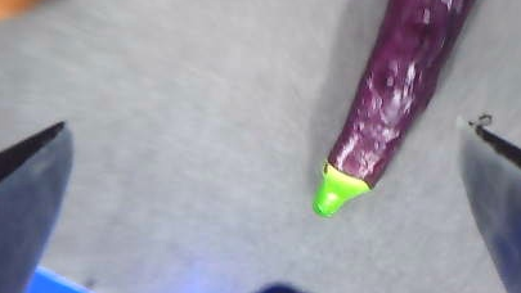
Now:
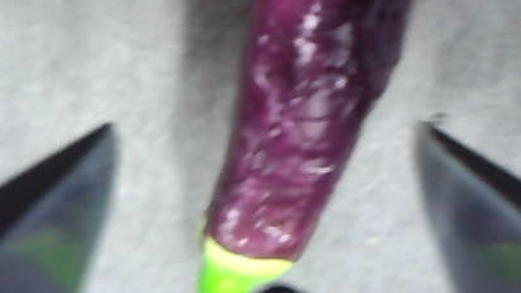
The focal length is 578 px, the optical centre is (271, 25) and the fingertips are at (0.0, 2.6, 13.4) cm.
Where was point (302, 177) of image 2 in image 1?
[382, 138]
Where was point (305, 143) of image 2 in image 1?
[386, 120]
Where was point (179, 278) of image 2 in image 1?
[300, 203]
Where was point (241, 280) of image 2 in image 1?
[340, 194]
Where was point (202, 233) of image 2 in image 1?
[324, 166]
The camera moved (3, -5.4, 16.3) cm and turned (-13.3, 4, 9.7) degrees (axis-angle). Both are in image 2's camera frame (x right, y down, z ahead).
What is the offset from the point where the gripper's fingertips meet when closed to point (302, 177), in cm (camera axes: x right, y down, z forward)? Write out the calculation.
Match in image 1: (382, 138)
Lens distortion: small
Corrected for the turn = (382, 138) rotated by (13.3, -4, -9.7) degrees = (345, -14)
Disparity in y = -14 − 177 = -191 px
Pixels from centre = -14 − 25 = -39 px
Depth = (focal length × move down − pixels from centre × move ahead) / disparity = (578 × (-5.4) − (-39) × 16.3) / (-191) = (-3121.2 − (-635.7)) / (-191) = -2485.5 / (-191) = 13.0 cm
Right of the camera = (x − centre x) × depth / focal length = (302 − 271) × 13.0 / 578 = 0.7 cm
Down from the camera = (y − centre y) × depth / focal length = (177 − 25) × 13.0 / 578 = 3.4 cm
Offset = (right, down, depth) − fingertips = (0.7, 3.4, 13.0) − (0.0, 2.6, 13.4) = (0.7, 0.8, -0.4) cm
Is that point where the fingertips would close? yes
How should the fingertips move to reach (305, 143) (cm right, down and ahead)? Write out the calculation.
Match in image 1: (386, 120)
Lens distortion: small
Corrected for the turn = (386, 120) rotated by (13.3, -4, -9.7) degrees = (347, -32)
Disparity in y = -32 − 143 = -175 px
Pixels from centre = -32 − 25 = -57 px
Depth = (focal length × move down − pixels from centre × move ahead) / disparity = (578 × (-5.4) − (-57) × 16.3) / (-175) = (-3121.2 − (-929.1)) / (-175) = -2192.1 / (-175) = 12.5 cm
Right of the camera = (x − centre x) × depth / focal length = (305 − 271) × 12.5 / 578 = 0.7 cm
Down from the camera = (y − centre y) × depth / focal length = (143 − 25) × 12.5 / 578 = 2.6 cm
Offset = (right, down, depth) − fingertips = (0.7, 2.6, 12.5) − (0.0, 2.6, 13.4) = (0.7, 0.0, -0.9) cm
Is that point where the fingertips would close? yes
